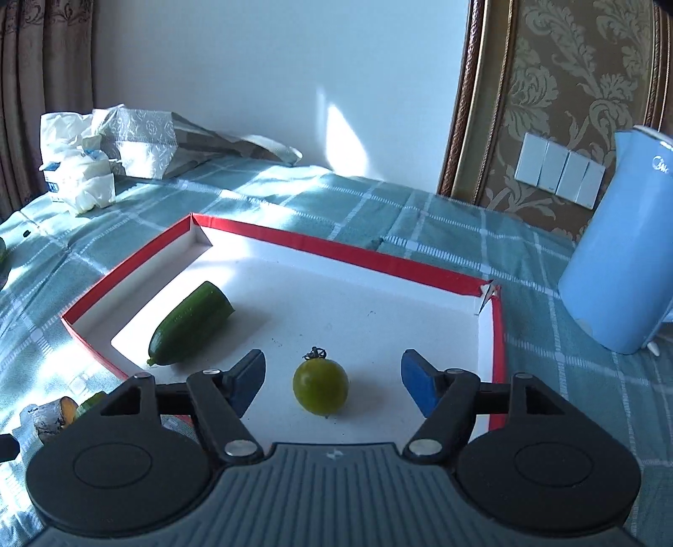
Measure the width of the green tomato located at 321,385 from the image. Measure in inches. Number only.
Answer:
1.4
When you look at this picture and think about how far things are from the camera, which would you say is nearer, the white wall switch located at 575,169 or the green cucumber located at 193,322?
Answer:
green cucumber
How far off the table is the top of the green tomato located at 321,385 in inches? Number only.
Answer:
1.3
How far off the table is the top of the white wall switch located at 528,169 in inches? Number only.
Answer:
5.4
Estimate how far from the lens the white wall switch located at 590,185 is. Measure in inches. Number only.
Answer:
16.0
